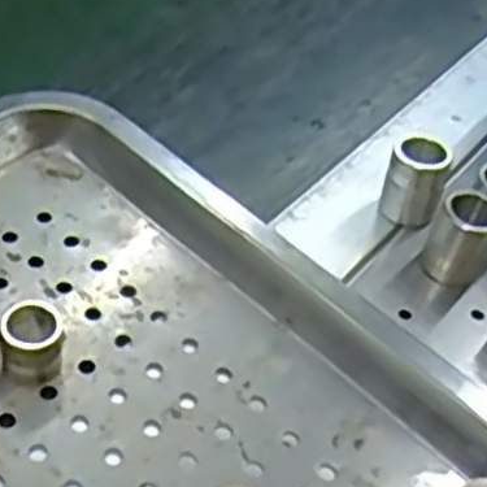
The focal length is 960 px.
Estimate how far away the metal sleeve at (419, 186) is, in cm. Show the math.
Endpoints: (427, 134), (402, 227)
Real size ≈ 3.9 cm
Size in pixels = √((427 - 402)² + (227 - 134)²) = 96 px
Depth = focal length · real size / size in pixels = 960 · 3.9 / 96 = 39.0 cm
